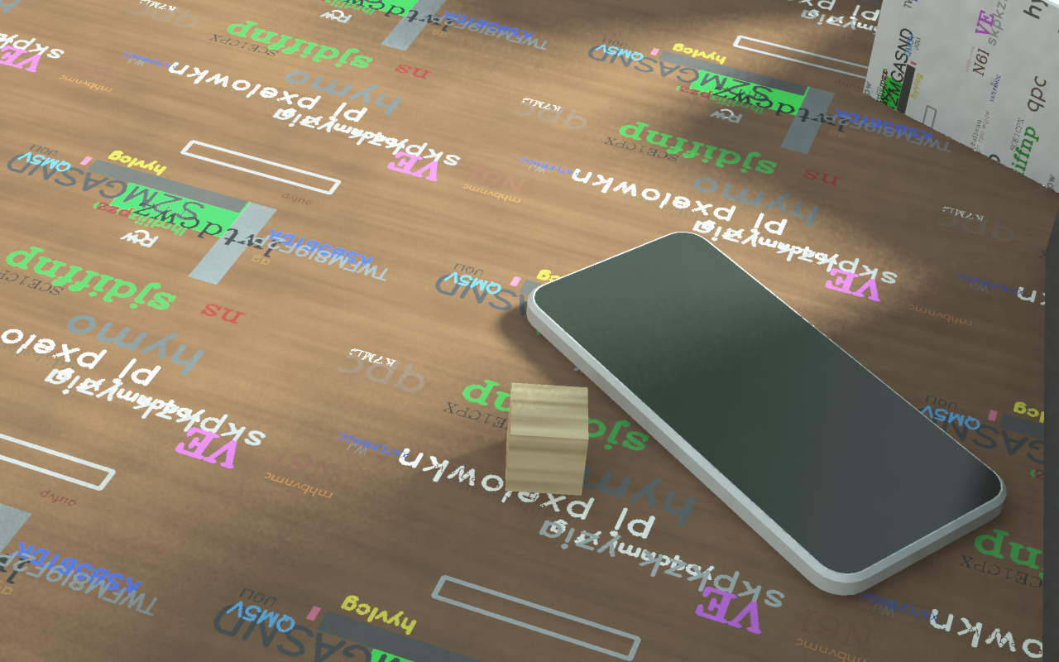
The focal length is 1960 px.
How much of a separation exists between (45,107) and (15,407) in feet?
0.516

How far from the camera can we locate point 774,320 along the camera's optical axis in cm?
61.1

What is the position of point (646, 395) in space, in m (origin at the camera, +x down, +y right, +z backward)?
(0.019, 0.035, -0.580)

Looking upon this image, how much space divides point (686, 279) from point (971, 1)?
153 mm

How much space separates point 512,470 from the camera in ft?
1.807

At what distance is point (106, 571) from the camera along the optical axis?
1.711ft

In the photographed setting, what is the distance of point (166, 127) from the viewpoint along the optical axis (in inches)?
26.86

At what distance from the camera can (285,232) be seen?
64.1 cm

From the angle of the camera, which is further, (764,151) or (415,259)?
(764,151)

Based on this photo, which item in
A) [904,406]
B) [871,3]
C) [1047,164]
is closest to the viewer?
[904,406]

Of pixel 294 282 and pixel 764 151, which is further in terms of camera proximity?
pixel 764 151

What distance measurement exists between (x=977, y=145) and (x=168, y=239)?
11.41 inches

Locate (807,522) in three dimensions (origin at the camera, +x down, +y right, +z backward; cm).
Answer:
(5.3, 7.7, -54.3)

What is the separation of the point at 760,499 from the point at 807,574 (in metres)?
0.026

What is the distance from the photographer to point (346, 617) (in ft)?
1.690

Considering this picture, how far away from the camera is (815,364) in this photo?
596mm

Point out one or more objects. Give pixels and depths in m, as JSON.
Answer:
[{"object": "cube", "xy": [547, 438], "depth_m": 0.543}]

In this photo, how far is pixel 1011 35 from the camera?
26.58 inches
